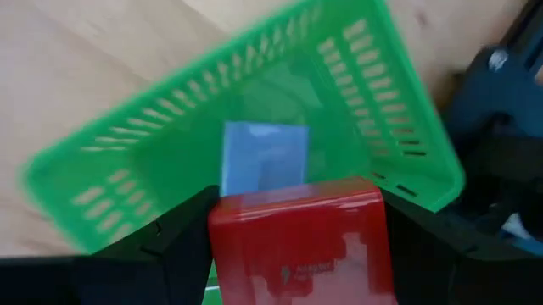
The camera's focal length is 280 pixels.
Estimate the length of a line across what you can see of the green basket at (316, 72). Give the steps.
Physical size ≈ 14.5 cm
Edge pixels: (61, 142), (427, 99)
Apparent size = sqrt((427 - 61)^2 + (142 - 99)^2) = 369 px
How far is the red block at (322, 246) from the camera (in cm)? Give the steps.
Physical size ≈ 5.0 cm
Edge pixels: (215, 260), (387, 239)
Apparent size = sqrt((387 - 215)^2 + (260 - 239)^2) = 173 px
Depth = focal length * physical size / apparent size = 280 * 5.0 / 173 = 8.1 cm
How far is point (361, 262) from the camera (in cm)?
8.0
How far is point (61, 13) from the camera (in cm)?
14.1
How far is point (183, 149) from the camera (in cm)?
15.9
